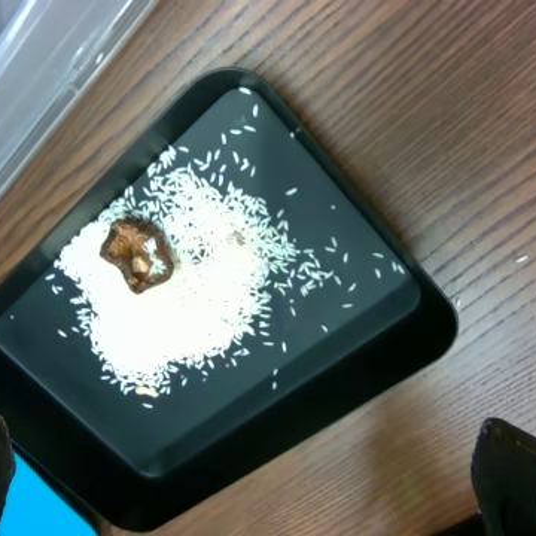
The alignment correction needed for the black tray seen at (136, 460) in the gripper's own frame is 0.079m to the left and 0.211m down.
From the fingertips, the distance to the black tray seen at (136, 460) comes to 0.298m.
